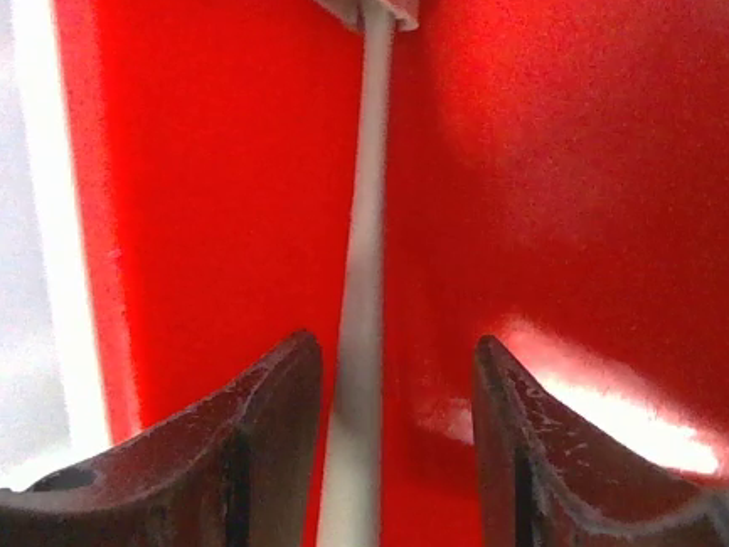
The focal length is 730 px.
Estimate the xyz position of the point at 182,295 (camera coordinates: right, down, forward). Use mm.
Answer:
(-33, 4, 137)

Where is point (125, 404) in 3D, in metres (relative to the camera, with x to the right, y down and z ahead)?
(-0.041, 0.023, 0.131)

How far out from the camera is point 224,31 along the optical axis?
0.138 meters

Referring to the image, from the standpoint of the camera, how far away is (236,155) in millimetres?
143

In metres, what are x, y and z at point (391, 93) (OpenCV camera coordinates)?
(0.006, -0.041, 0.165)

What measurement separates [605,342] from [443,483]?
57 mm

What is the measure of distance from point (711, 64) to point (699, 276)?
0.040 m

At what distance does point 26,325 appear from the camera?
0.795ft

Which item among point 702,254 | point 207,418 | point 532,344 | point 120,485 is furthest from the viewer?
point 532,344

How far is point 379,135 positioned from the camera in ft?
0.507

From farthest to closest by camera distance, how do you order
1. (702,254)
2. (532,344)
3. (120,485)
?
(532,344), (702,254), (120,485)

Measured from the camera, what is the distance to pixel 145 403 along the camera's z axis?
13.2 cm

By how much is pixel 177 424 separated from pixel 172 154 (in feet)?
0.185

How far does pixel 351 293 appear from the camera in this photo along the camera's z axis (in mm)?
149

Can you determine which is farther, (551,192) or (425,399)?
(425,399)

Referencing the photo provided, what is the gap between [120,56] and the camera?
12.4cm

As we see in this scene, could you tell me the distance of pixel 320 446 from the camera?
0.146m

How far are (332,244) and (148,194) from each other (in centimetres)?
4.4

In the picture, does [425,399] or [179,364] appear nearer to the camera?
[179,364]

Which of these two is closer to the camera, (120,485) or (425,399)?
(120,485)

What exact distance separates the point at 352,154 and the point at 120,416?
73 millimetres

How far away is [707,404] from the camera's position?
14.1cm
